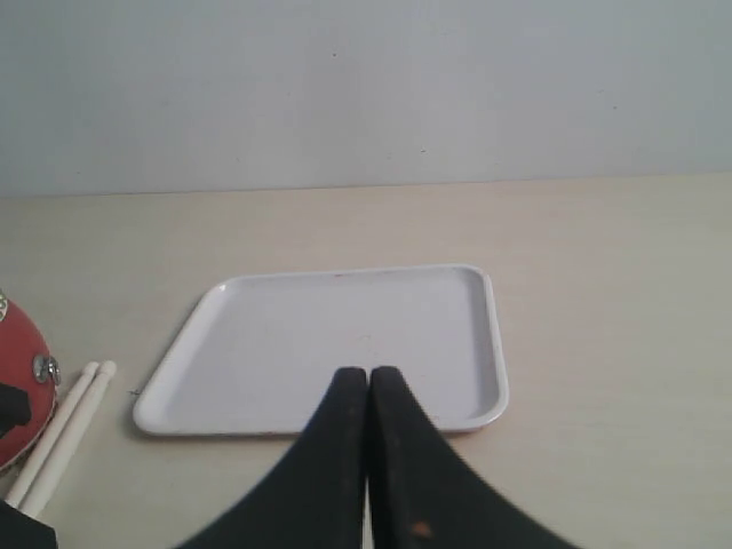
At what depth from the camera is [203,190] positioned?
786 millimetres

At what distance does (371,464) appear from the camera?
100 millimetres

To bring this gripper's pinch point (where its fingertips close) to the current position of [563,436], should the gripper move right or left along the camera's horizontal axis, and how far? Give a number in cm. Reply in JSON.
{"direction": "right", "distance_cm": 12.0}

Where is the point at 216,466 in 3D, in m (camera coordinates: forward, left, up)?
(0.362, 0.094, -0.137)

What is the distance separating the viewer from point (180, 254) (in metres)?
0.63

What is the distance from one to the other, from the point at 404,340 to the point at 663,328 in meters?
0.19

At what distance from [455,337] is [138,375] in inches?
9.96

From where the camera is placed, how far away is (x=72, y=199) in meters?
0.82

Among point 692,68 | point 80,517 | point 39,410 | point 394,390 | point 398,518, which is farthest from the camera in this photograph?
point 692,68

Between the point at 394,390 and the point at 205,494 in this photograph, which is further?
the point at 205,494

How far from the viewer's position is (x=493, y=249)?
1.789 ft

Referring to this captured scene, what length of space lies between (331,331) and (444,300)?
99 mm

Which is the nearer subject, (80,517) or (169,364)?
(80,517)

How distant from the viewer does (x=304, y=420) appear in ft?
1.25

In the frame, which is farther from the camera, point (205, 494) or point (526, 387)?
point (526, 387)

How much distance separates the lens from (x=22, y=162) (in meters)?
0.83

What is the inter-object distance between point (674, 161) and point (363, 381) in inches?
25.16

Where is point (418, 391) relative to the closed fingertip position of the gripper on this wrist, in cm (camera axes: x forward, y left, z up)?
(27.1, -3.6, -6.3)

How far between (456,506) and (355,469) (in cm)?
1.6

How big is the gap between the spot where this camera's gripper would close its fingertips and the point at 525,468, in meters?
0.25

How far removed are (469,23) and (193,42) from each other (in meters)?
0.32

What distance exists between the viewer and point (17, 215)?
0.79 meters

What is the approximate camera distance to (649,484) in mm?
312

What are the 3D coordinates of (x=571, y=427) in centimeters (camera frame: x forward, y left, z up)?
(35.1, -12.8, -10.8)

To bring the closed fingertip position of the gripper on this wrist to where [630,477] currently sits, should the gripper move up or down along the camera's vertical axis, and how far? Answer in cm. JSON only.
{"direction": "down", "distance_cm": 9.2}

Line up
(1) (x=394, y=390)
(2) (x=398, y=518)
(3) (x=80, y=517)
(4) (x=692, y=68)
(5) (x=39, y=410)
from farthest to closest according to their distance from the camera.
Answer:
(4) (x=692, y=68), (5) (x=39, y=410), (3) (x=80, y=517), (1) (x=394, y=390), (2) (x=398, y=518)

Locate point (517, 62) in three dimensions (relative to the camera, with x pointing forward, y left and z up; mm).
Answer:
(608, -165, 204)
